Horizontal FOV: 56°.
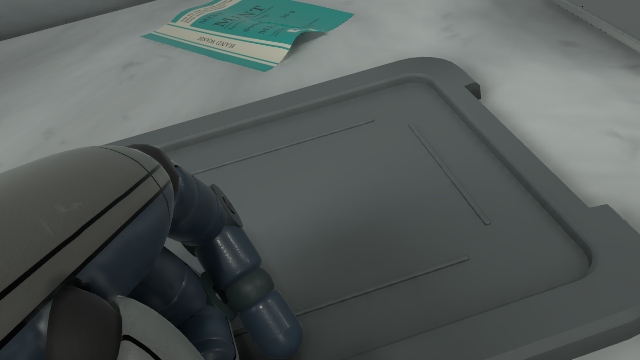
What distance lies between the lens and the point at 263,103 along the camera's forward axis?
0.292m

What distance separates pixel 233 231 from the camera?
0.554 ft

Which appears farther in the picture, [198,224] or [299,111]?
[299,111]

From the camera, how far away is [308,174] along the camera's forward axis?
0.248 m

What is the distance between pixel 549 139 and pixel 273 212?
0.388 ft

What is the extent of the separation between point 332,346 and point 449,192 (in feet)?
0.256

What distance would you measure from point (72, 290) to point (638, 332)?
0.511 feet

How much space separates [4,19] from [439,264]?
40.6 cm

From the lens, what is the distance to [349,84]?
29.2 cm

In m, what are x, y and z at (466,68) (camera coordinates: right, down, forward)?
(0.075, -0.057, 0.305)

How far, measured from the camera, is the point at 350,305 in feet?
0.623

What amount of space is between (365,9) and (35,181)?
321 millimetres

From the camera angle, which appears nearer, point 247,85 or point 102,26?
point 247,85

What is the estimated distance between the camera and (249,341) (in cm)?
18.6

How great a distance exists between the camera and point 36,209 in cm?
8.5

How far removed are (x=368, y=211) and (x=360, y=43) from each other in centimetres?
15.4

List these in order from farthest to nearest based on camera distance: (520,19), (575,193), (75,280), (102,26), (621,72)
(102,26) > (520,19) > (621,72) > (575,193) > (75,280)

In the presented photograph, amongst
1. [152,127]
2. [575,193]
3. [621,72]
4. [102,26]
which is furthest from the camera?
[102,26]

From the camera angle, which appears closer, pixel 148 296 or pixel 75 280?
pixel 75 280

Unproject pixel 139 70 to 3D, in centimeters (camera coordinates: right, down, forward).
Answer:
(-11.2, -6.8, 37.0)

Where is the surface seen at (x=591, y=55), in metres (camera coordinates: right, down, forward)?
(0.134, -0.061, 0.295)

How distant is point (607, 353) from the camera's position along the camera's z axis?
0.169m

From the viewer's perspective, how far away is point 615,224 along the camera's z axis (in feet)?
0.631
